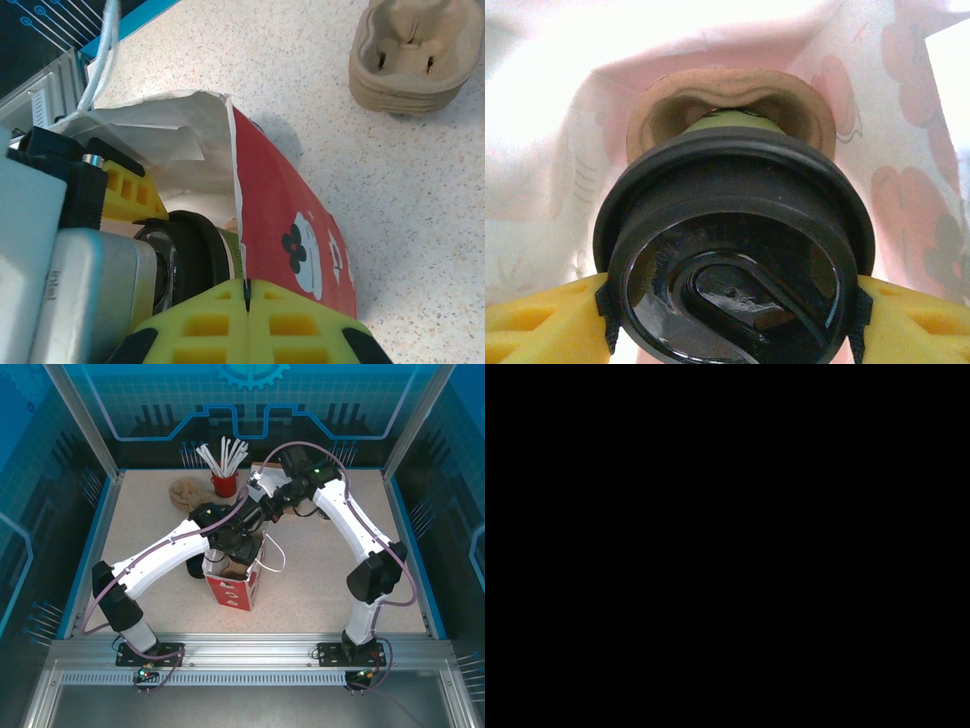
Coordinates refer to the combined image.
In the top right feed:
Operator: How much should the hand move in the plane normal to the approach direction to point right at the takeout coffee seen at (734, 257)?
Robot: right by 1 mm; up by 22 mm
